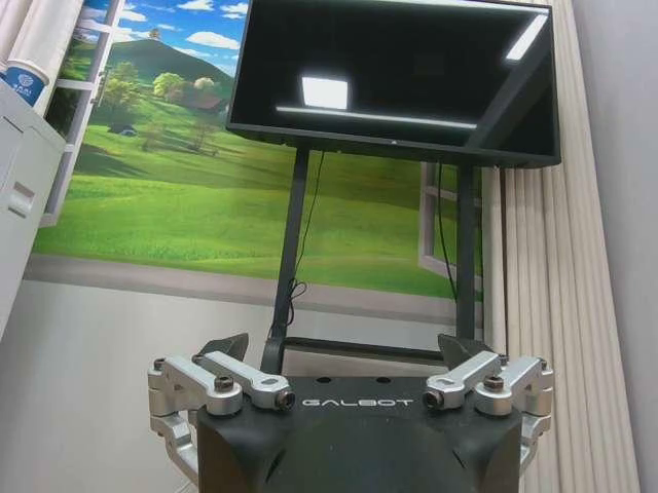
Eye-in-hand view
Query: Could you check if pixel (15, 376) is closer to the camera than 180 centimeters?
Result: yes
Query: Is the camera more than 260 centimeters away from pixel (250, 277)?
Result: no
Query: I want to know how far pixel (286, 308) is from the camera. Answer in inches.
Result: approx. 42.9 inches
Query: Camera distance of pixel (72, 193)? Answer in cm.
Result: approx. 126.4 centimeters
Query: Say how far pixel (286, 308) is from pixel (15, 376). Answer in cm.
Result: approx. 78.8 centimeters
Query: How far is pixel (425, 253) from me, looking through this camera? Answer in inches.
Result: approx. 50.4 inches
